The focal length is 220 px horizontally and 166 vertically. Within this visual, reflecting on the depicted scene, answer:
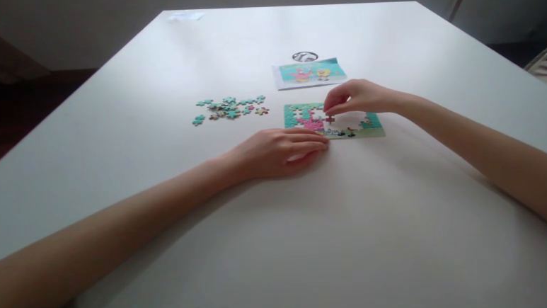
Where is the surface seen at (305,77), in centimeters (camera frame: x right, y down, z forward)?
(6.3, -20.4, 40.8)

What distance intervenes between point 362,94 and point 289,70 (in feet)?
0.742

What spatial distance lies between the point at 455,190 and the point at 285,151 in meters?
0.215

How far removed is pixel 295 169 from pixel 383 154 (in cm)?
12.9

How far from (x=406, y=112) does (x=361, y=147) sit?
3.53 inches

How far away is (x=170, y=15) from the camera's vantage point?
0.702 m

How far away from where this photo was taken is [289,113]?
359mm

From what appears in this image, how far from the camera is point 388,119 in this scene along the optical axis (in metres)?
0.322

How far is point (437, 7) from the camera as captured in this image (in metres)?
1.040

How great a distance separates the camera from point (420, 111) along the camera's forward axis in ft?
0.748

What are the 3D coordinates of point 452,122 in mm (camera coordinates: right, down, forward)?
(204, -46, 216)

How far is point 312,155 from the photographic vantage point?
28.7 cm

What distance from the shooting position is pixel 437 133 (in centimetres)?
23.6

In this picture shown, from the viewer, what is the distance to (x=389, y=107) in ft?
0.812

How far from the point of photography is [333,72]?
41.2 cm

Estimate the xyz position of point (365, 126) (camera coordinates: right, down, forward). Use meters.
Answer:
(0.145, -0.056, 0.321)

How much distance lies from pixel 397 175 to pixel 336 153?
3.34 inches
